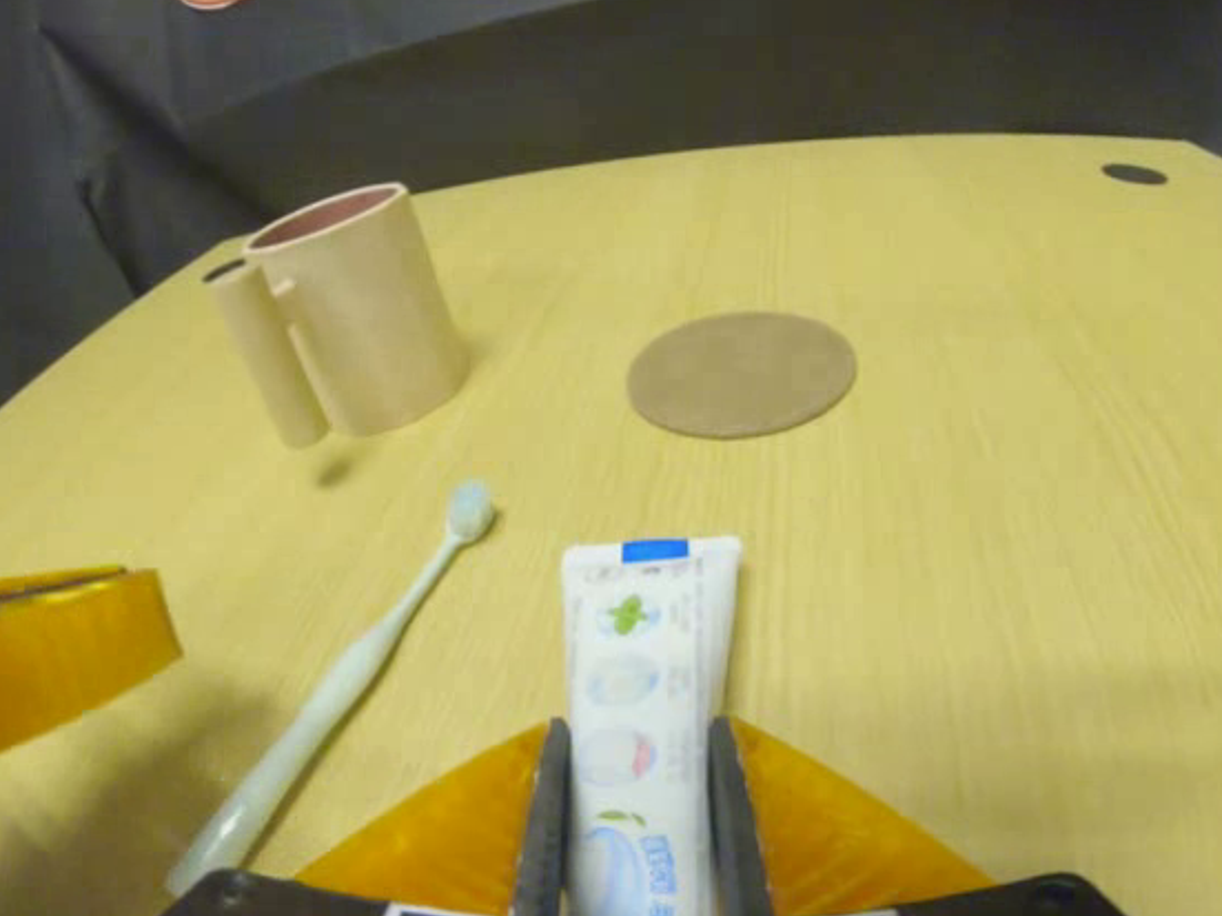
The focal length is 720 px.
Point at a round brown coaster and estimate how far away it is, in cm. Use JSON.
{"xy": [741, 373], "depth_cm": 28.0}
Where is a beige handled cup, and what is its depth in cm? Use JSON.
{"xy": [360, 307], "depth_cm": 26.5}
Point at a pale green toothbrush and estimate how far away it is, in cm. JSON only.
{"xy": [331, 697], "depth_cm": 17.0}
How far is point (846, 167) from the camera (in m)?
0.507
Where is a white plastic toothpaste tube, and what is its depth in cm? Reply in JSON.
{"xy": [635, 719], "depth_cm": 13.1}
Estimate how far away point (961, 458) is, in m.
0.214
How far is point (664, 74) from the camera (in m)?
0.574
